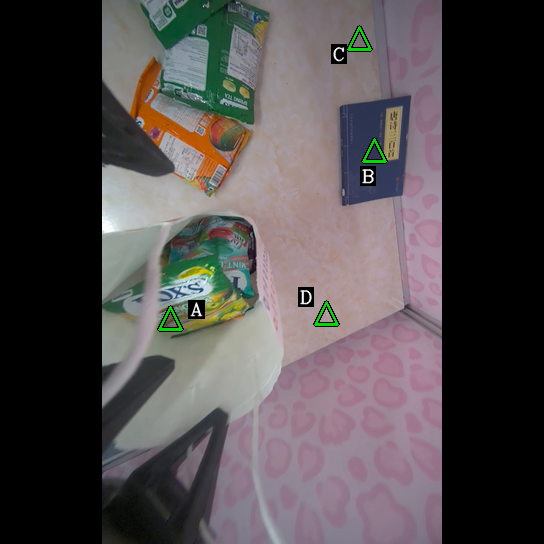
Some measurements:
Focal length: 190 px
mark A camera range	0.252 m
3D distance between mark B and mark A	0.471 m
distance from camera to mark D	0.542 m
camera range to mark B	0.396 m
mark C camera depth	0.333 m
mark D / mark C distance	0.574 m
